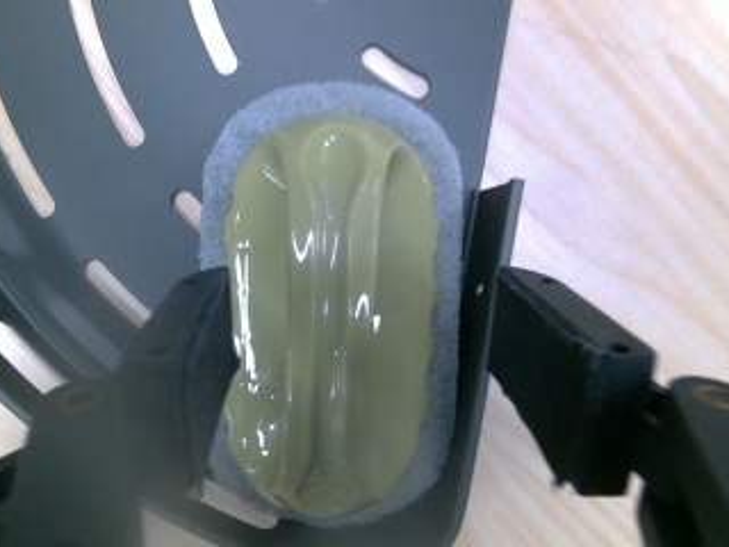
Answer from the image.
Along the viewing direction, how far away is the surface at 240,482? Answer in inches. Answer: 6
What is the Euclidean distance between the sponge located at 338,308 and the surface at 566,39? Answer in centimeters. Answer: 13
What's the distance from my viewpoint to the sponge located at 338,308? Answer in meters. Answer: 0.10
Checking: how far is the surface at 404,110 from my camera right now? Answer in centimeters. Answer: 14
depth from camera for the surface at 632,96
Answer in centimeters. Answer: 18
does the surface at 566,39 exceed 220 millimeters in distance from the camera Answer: no
